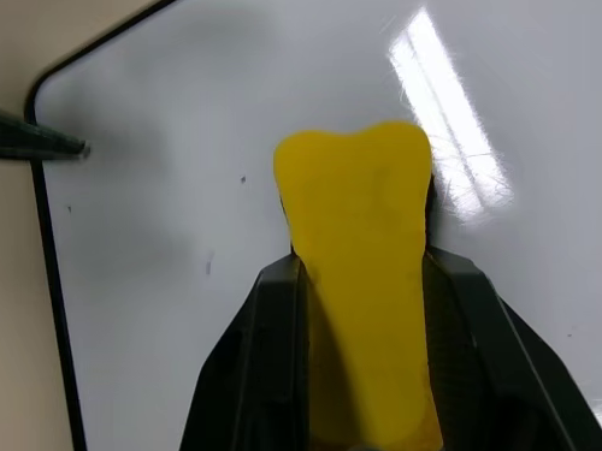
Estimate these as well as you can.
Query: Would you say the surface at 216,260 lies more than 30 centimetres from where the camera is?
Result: no
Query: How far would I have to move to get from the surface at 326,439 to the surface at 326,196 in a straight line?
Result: 4.7 centimetres
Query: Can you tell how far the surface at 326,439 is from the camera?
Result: 8.9 centimetres
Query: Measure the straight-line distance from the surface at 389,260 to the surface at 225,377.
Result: 4.1 centimetres
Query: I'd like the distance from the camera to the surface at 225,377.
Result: 6.8 centimetres
